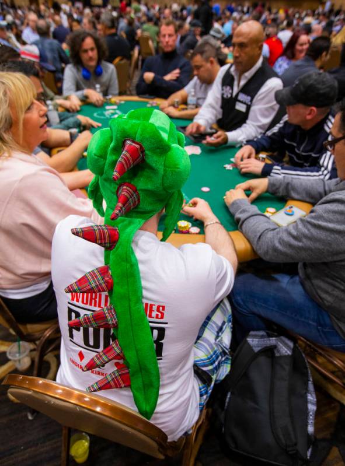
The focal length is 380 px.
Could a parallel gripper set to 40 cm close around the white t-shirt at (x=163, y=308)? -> Nope
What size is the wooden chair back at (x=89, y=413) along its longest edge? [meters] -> About 0.390 m.
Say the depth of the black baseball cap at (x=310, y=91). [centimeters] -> Approximately 181.2 cm.
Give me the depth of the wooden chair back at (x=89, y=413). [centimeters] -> It's about 79.8 cm away.
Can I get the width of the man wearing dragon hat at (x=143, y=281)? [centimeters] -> About 42.9 cm, judging by the image.
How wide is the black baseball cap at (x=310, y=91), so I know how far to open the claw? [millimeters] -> It's about 163 mm across.
